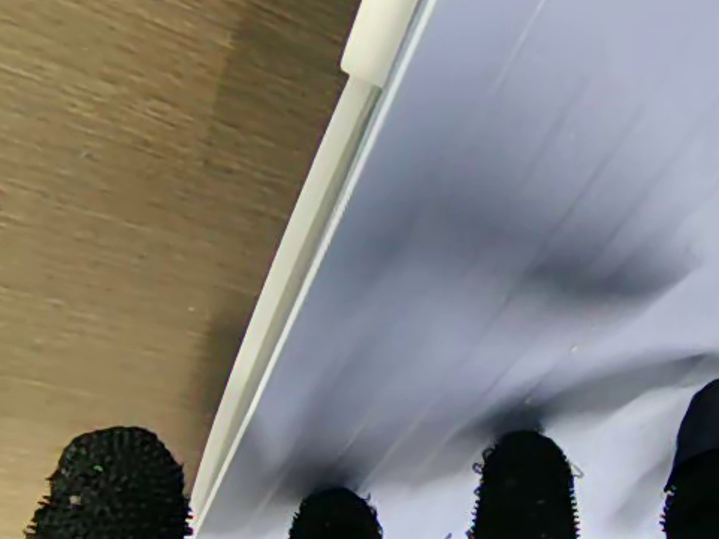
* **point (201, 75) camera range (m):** 0.117
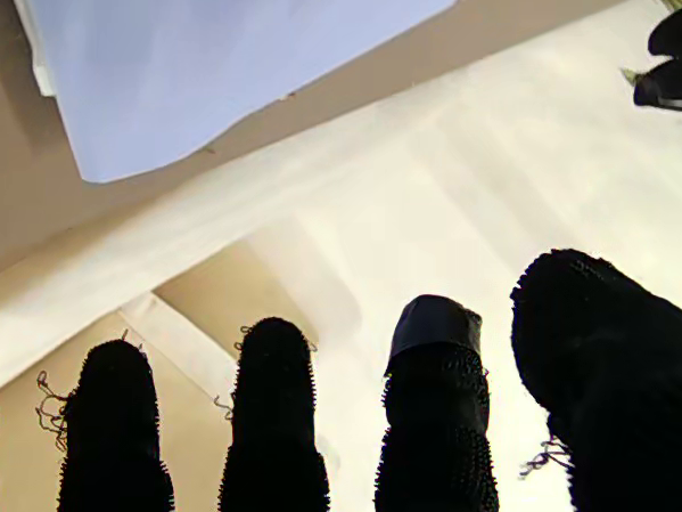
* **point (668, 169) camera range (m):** 0.742
